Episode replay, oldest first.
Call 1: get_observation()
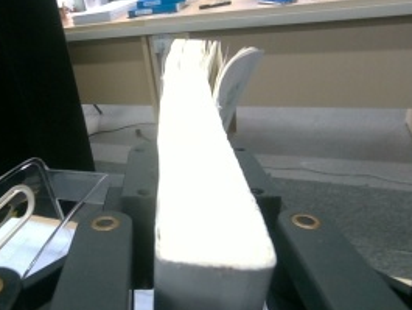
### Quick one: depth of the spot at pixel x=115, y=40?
Approximately 1.51 m.

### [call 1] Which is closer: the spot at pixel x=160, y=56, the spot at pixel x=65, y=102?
The spot at pixel x=65, y=102.

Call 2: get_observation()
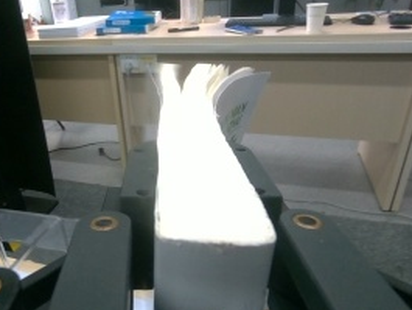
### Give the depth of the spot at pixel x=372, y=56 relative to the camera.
Approximately 1.28 m.

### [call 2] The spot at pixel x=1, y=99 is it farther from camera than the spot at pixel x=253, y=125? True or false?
False.

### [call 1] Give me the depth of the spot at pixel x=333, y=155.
Approximately 1.76 m.

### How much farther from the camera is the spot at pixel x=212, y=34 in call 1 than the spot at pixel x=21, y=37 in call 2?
0.32 m.

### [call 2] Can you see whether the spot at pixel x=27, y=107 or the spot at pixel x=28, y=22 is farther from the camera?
The spot at pixel x=28, y=22.

